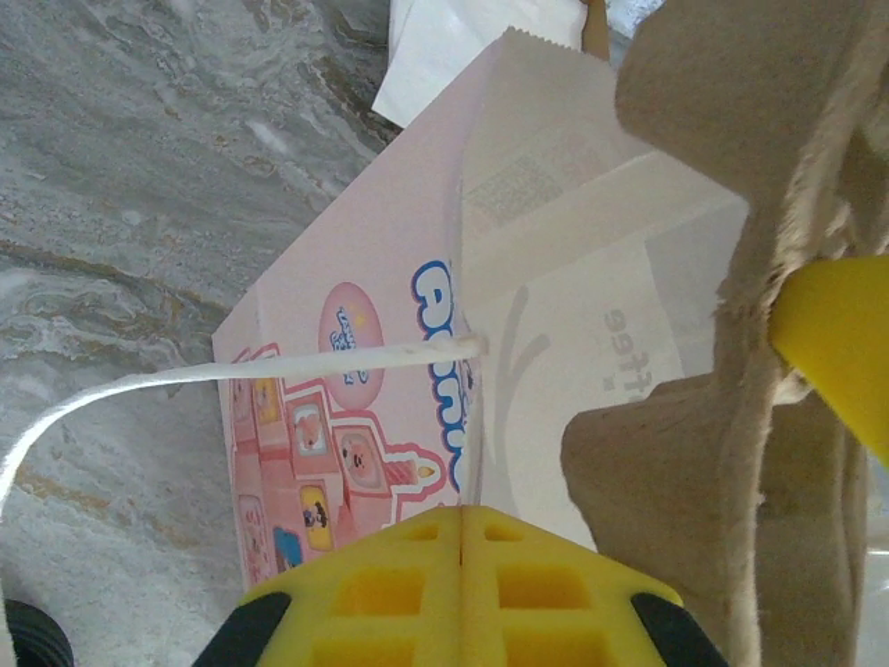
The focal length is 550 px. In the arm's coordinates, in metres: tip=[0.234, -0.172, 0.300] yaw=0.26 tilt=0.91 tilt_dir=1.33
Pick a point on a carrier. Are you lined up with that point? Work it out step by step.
Carrier: pixel (750, 125)
Spot straight below the gripper: (209, 517)
Offset right in the image ≈ 0.017 m
Offset up in the image ≈ 0.057 m
Image right, in the arm's axes = (cos(yaw), sin(yaw)) = (cos(0.26), sin(0.26)) = (0.966, 0.257)
Image up, in the arm's axes = (-sin(yaw), cos(yaw)) = (-0.257, 0.966)
Move = offset right × image right + offset up × image up = 0.017 × (0.966, 0.257) + 0.057 × (-0.257, 0.966) = (0.002, 0.059) m
Goal = tip + move = (0.234, -0.172) + (0.002, 0.059) = (0.236, -0.113) m
Distance to move = √(0.002² + 0.059²) = 0.059 m
Lined up (within 0.02 m)? 0.059 ≥ 0.02, so no
